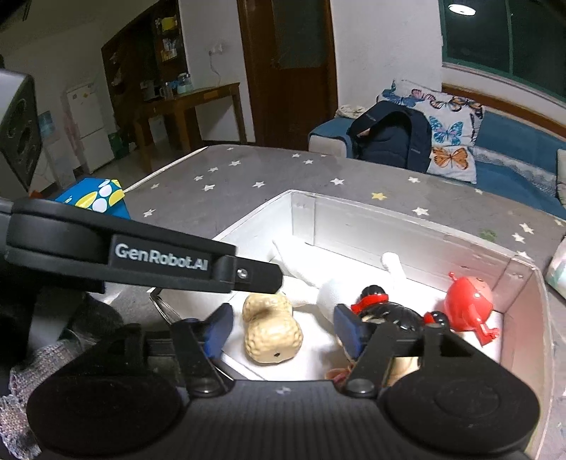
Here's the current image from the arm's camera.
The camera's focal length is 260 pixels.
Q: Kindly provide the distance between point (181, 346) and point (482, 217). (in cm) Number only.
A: 44.8
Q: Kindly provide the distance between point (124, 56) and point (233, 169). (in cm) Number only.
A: 412.0
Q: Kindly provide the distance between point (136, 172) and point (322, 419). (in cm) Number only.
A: 335.9
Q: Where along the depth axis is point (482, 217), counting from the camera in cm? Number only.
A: 33.6
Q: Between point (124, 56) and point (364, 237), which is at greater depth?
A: point (124, 56)
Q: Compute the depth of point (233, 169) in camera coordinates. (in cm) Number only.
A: 54.9
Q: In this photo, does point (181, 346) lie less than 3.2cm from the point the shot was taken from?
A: No.
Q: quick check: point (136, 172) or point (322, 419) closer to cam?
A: point (322, 419)
